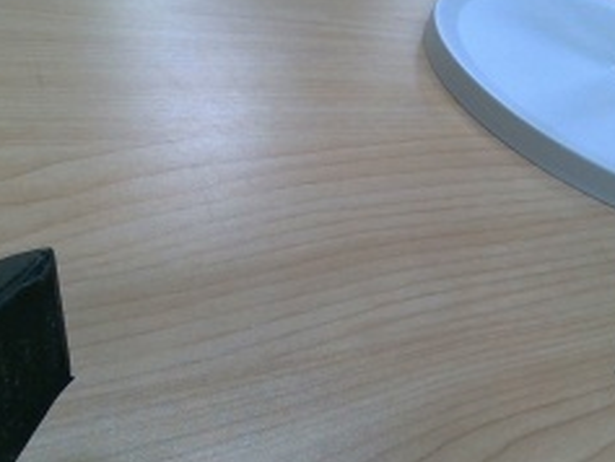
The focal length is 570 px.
**Question:** I'd like to know the distance between the surface at <240, 439> and the surface at <71, 112>.
**Answer:** 122 millimetres

**Question:** What's the distance to the surface at <60, 22> from the camera position?
**Answer:** 219 millimetres

**Question:** Is the surface at <572, 286> more than 76 millimetres from where the picture was taken? Reply YES or NO.
**Answer:** YES

**Question:** Roughly how far is the surface at <60, 22> from the surface at <219, 97> in the actual scene?
**Answer:** 73 millimetres

**Question:** Distance, the surface at <572, 286> to the surface at <24, 419>?
**Answer:** 160 millimetres

**Question:** Does the gap between the lens and the surface at <24, 419> exceed 34 millimetres? Reply YES or NO.
**Answer:** YES

**Question:** Guess how far the surface at <219, 97> is from the lens.
**Answer:** 207 millimetres

